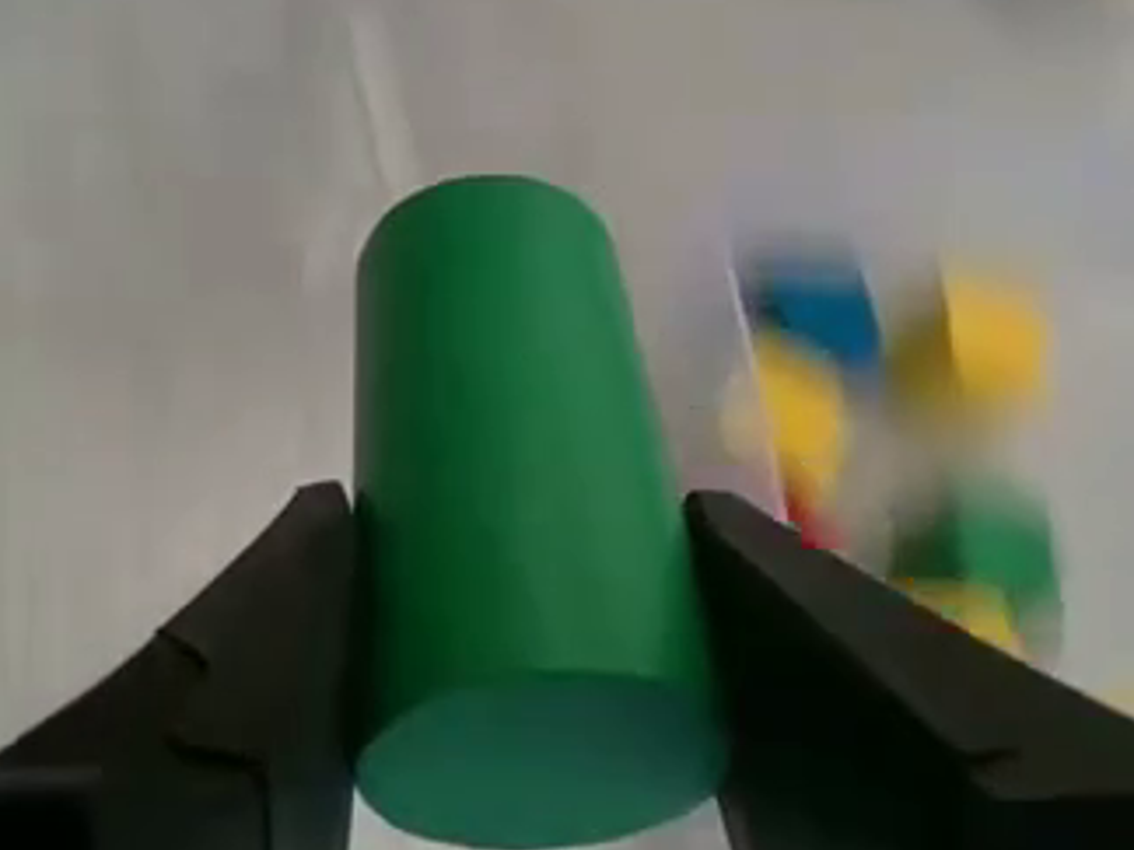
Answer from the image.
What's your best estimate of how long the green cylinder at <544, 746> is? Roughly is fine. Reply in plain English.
67 millimetres, roughly.
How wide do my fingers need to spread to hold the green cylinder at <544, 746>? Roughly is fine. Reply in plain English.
27 millimetres wide.
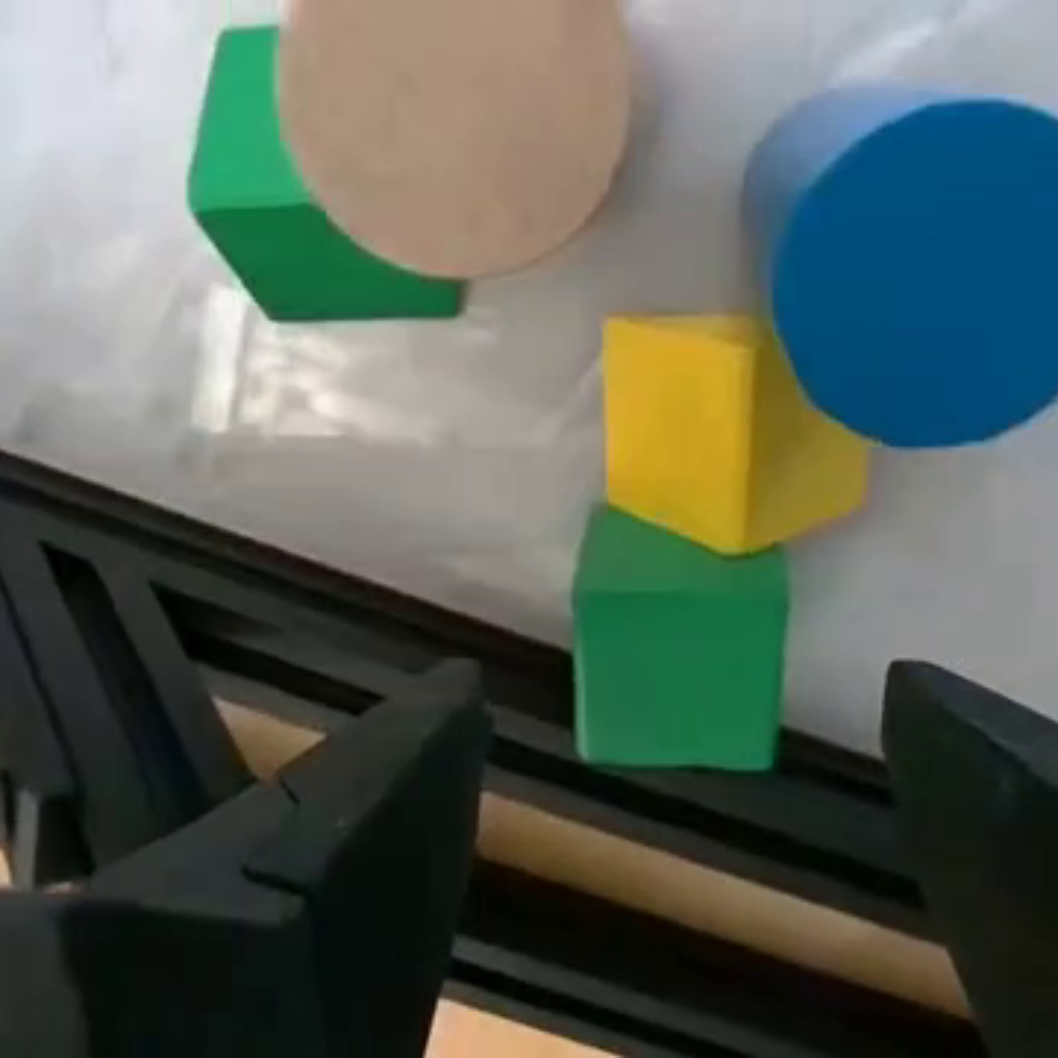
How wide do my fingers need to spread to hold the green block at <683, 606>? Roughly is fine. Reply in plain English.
28 millimetres wide.
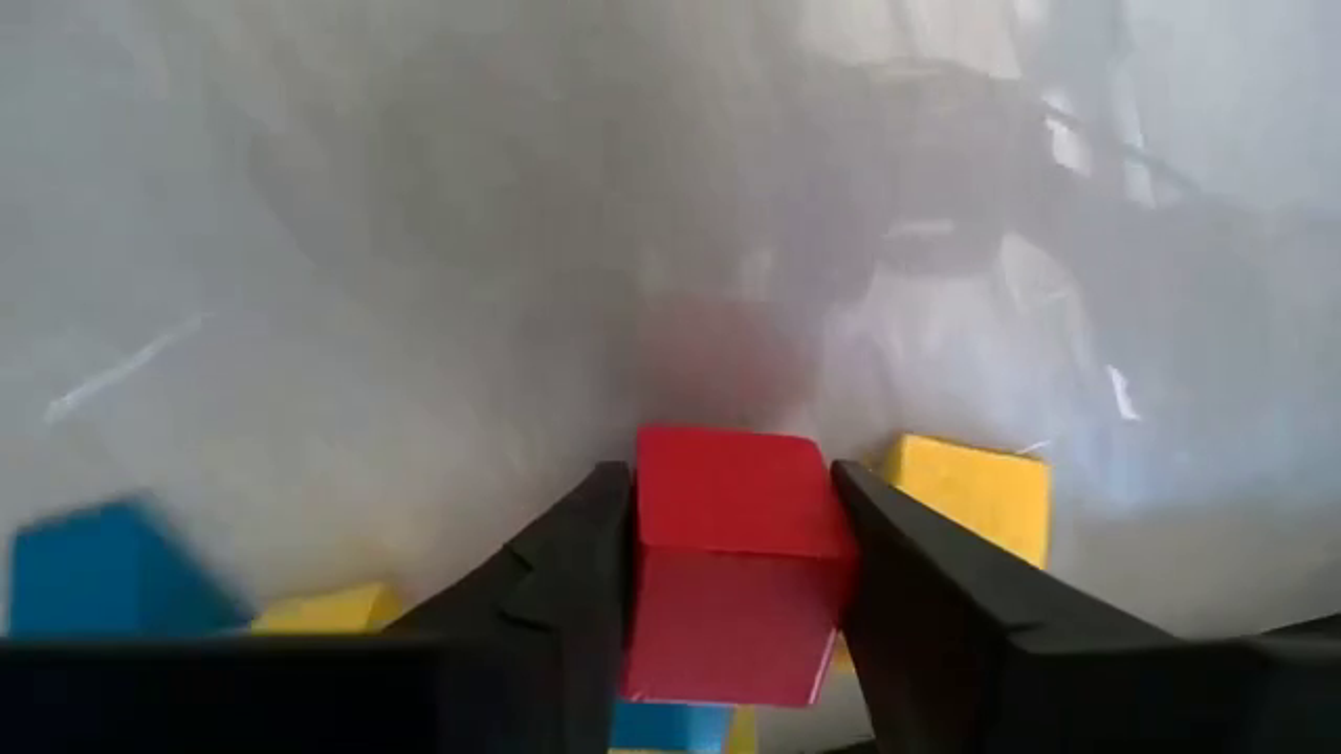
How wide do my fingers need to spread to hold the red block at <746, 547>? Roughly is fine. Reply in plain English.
28 millimetres wide.
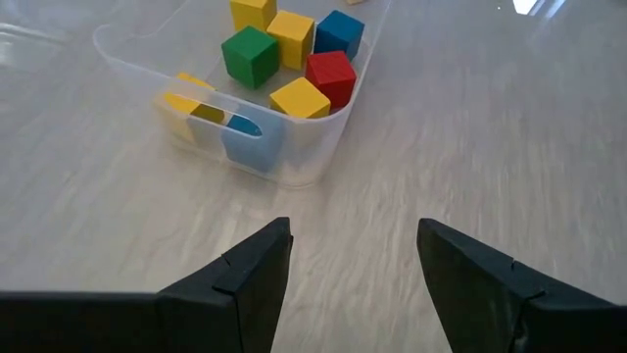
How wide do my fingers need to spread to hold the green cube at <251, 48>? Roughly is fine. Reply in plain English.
44 millimetres wide.
